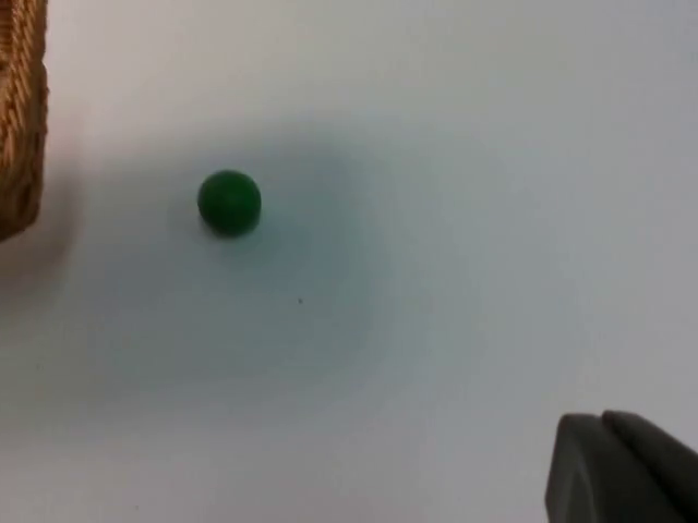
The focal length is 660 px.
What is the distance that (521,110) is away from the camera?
53.0 cm

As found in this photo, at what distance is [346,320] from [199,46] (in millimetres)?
312

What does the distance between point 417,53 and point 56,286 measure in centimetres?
34.7

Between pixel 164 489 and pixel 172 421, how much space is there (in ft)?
0.129

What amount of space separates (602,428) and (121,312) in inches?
14.75

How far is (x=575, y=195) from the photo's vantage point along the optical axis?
0.476 metres

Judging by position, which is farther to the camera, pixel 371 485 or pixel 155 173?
pixel 155 173

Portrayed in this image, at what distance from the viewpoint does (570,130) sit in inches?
20.27

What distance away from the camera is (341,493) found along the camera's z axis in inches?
14.29

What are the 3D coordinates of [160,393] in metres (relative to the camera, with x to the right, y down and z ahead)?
(-0.112, 0.068, 0.400)

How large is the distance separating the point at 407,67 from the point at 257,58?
12.9 centimetres

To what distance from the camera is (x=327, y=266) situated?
449 mm

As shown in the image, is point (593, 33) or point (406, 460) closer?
point (406, 460)

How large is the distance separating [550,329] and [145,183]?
30.7 cm

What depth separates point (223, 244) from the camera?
46.4 cm

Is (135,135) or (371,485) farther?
(135,135)

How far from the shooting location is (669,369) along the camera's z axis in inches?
15.56

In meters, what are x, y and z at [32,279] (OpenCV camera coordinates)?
(-0.212, -0.001, 0.452)

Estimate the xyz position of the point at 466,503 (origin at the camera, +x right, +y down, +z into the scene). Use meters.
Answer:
(0.063, 0.120, 0.358)

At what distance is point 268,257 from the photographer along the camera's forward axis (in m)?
0.455

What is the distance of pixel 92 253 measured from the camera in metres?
0.463
